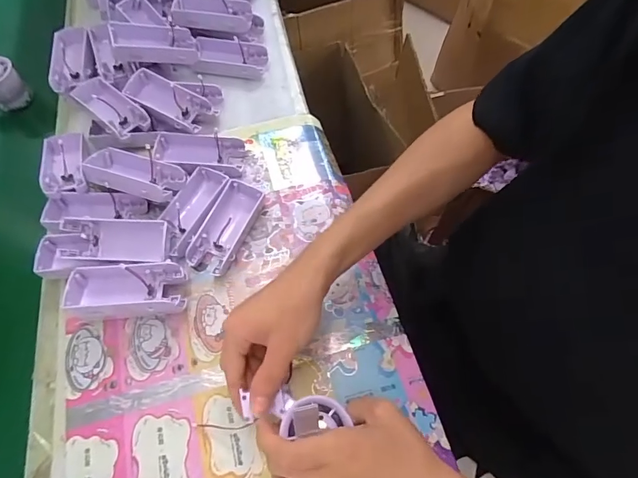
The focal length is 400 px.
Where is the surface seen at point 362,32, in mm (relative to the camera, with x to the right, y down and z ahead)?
(96, -458, 891)

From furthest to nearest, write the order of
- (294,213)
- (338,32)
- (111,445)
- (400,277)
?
1. (338,32)
2. (400,277)
3. (294,213)
4. (111,445)

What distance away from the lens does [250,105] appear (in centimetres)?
53.6

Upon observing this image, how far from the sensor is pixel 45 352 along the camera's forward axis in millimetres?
403

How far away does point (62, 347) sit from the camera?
15.66 inches

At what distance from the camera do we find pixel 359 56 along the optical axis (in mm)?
930

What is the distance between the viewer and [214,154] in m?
0.506

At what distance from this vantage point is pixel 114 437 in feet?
1.184

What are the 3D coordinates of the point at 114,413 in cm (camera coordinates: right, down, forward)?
(-19.4, 16.6, 37.0)

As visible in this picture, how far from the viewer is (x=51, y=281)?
0.433m

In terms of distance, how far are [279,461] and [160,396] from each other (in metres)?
0.155

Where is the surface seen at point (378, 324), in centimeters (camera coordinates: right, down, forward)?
(6.1, 8.9, 41.7)

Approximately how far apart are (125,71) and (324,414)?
1.617 ft

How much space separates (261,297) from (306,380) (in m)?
0.111

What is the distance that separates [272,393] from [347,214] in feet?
0.522

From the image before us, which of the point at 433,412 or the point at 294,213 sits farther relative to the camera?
the point at 294,213

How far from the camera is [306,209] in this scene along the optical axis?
1.538 ft

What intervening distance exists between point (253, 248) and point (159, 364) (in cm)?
15.3

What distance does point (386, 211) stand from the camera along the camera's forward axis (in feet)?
1.153

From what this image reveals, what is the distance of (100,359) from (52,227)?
0.160m

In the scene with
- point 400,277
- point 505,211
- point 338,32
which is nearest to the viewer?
point 505,211

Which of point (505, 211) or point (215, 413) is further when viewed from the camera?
point (505, 211)

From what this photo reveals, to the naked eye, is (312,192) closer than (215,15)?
Yes
